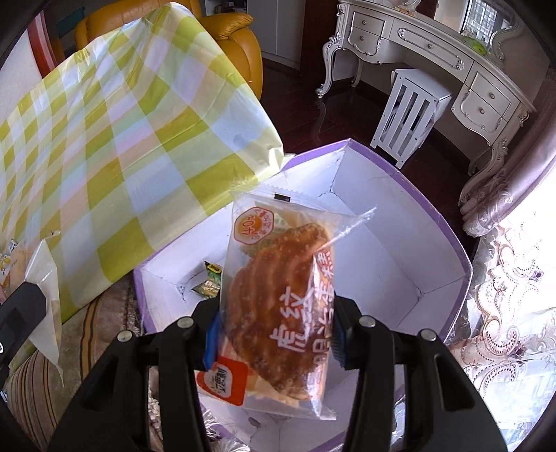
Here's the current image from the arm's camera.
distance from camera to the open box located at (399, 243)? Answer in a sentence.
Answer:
The distance from the camera to the open box located at (399, 243) is 27.8 cm.
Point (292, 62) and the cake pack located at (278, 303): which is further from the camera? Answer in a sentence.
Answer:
Out of point (292, 62) and the cake pack located at (278, 303), the one further from the camera is point (292, 62).
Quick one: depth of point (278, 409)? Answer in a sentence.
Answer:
Relative to the camera, point (278, 409) sits at a depth of 6.6 cm.
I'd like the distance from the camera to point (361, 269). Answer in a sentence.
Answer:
Point (361, 269) is at a depth of 29.2 cm.
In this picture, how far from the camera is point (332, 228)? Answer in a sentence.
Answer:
The depth of point (332, 228) is 9.8 cm.
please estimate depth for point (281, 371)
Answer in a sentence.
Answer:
In camera coordinates, point (281, 371) has a depth of 7.0 cm.
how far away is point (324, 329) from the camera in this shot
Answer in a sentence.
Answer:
In camera coordinates, point (324, 329) has a depth of 7.7 cm.
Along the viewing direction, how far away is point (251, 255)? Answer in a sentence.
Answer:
The depth of point (251, 255) is 9.4 cm.
